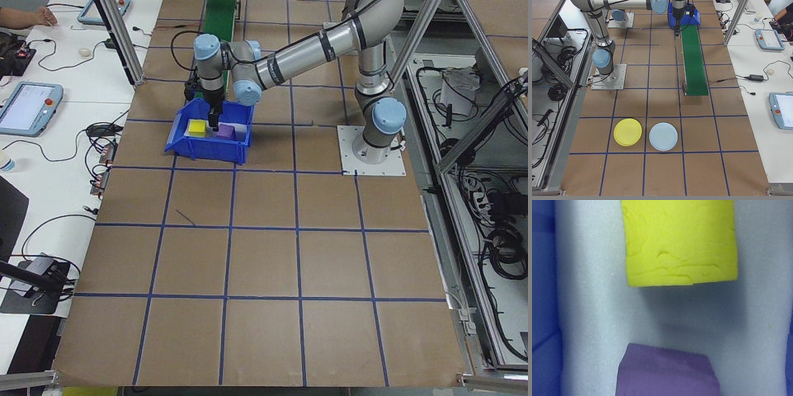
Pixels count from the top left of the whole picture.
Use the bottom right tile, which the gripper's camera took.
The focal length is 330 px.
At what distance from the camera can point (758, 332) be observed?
0.246 metres

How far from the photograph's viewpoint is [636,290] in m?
0.242

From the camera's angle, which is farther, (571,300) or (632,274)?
(571,300)

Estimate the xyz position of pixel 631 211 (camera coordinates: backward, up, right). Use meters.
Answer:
(-0.177, 0.046, -0.017)

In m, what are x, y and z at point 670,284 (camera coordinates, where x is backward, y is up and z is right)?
(-0.181, 0.007, 0.005)

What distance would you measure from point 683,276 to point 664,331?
75 millimetres

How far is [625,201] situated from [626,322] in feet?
0.321

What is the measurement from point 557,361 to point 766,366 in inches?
6.07

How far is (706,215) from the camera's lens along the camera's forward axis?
177mm

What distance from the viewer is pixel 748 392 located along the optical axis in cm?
25.2

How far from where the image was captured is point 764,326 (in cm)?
24.6

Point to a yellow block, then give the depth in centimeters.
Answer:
[681, 226], 17.8 centimeters

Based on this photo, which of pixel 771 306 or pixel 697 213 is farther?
pixel 771 306

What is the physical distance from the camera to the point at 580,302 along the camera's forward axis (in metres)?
0.242

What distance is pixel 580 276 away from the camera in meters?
0.240

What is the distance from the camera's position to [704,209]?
176 millimetres
